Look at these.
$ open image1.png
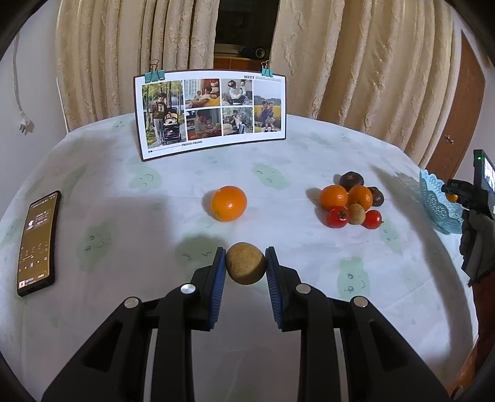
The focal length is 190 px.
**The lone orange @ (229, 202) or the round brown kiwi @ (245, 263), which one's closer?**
The round brown kiwi.

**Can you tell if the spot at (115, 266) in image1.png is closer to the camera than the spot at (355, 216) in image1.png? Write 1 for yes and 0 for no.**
1

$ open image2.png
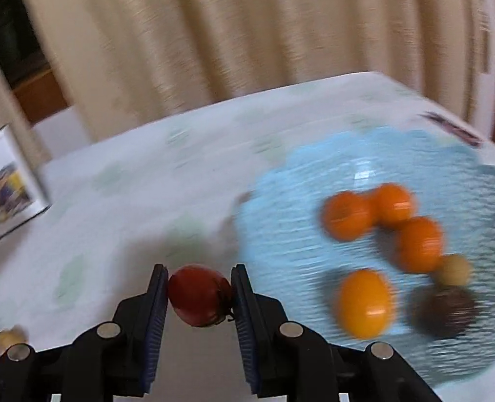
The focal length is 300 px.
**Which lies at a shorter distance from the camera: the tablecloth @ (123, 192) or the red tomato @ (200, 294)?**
The red tomato.

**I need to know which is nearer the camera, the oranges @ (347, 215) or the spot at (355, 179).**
The oranges @ (347, 215).

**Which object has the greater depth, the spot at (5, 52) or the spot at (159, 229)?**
The spot at (5, 52).

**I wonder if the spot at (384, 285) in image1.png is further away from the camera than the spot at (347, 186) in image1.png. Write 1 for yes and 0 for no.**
0

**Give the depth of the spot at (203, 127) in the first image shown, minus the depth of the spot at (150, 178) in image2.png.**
-6.3 cm.

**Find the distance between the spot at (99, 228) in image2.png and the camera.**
30.9 cm.

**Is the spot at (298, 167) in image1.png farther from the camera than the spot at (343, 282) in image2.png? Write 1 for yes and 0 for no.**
1

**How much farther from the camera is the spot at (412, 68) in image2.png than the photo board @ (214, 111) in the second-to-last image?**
38.4 cm.

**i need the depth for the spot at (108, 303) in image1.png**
11.7 cm.

